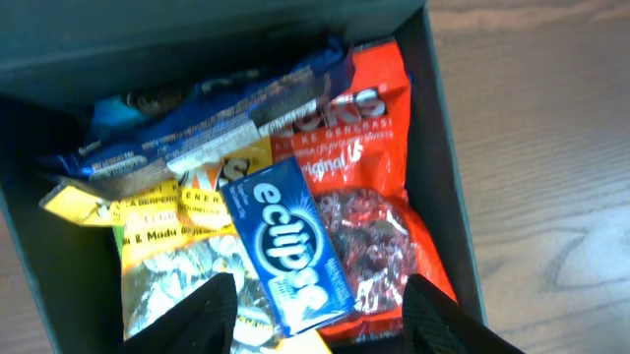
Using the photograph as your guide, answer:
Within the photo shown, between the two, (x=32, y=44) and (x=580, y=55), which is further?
(x=580, y=55)

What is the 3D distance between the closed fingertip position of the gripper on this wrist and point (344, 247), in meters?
0.075

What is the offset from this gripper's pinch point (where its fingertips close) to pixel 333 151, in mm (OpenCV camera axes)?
(9, -47, 72)

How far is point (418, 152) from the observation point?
178 millimetres

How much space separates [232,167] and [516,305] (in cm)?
26.1

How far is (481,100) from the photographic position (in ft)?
0.807

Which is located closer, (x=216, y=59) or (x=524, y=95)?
(x=216, y=59)

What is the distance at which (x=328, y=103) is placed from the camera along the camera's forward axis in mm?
171

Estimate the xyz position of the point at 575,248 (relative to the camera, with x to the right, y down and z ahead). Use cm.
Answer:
(22.4, 6.1, 27.5)

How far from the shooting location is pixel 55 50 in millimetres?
118

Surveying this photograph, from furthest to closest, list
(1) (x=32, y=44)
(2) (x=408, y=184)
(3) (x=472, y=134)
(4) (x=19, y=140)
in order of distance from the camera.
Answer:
(3) (x=472, y=134), (2) (x=408, y=184), (4) (x=19, y=140), (1) (x=32, y=44)

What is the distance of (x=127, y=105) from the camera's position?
0.515 feet

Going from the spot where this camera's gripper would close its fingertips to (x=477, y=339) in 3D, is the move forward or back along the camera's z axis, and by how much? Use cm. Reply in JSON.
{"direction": "back", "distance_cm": 3.7}

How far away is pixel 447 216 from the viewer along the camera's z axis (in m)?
0.166

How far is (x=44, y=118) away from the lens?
157mm

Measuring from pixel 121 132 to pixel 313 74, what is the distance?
0.319 ft

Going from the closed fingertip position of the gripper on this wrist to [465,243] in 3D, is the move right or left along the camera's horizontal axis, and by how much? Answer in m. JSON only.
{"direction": "right", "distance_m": 0.074}

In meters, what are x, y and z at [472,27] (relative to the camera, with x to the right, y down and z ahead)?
(0.117, -0.114, 0.240)

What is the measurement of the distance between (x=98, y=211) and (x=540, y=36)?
32.7 centimetres

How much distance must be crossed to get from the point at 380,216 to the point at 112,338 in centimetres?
15.7

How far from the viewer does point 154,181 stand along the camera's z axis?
14.8 centimetres

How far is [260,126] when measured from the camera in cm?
13.8

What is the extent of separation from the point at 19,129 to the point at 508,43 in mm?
312

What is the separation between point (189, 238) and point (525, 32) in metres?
0.285

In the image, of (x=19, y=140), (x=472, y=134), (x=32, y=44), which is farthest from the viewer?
(x=472, y=134)

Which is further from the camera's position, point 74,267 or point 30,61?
point 74,267

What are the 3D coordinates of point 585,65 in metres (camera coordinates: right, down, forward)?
(0.222, -0.094, 0.263)
